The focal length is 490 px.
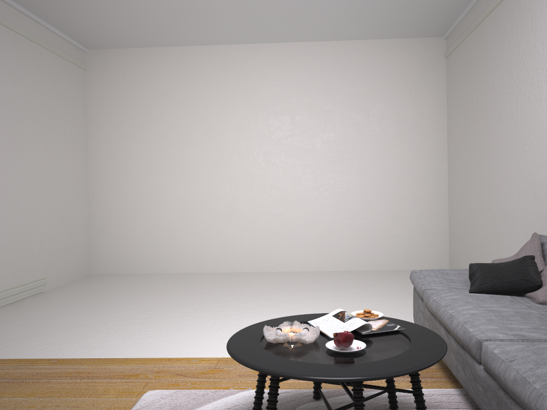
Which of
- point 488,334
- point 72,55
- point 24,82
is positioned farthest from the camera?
point 72,55

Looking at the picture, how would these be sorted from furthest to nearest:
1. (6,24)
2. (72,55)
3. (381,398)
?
1. (72,55)
2. (6,24)
3. (381,398)

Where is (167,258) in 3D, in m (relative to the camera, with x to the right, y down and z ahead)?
(-1.51, 0.77, 7.09)

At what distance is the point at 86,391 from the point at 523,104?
4.06 meters

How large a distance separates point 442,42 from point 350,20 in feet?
5.09

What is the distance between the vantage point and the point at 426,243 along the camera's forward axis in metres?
6.80

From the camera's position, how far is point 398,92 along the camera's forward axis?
678cm

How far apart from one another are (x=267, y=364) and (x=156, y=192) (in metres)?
5.53

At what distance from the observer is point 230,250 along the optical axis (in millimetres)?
7019

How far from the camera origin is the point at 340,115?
685cm

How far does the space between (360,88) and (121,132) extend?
343cm

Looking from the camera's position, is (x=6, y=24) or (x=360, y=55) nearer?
(x=6, y=24)

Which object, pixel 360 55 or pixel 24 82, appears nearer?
pixel 24 82

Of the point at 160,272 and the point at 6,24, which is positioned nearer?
the point at 6,24

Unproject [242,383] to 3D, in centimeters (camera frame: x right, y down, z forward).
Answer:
(-18, 102, 285)

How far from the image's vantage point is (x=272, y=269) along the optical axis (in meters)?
6.98

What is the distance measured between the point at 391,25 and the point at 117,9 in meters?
3.32

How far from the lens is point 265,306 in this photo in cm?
483

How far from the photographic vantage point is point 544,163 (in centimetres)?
391

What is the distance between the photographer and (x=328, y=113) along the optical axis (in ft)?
22.5

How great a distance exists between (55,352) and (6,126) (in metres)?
2.84

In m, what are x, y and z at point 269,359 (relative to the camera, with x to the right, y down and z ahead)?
(-0.02, 0.60, 1.91)

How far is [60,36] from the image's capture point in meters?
6.39
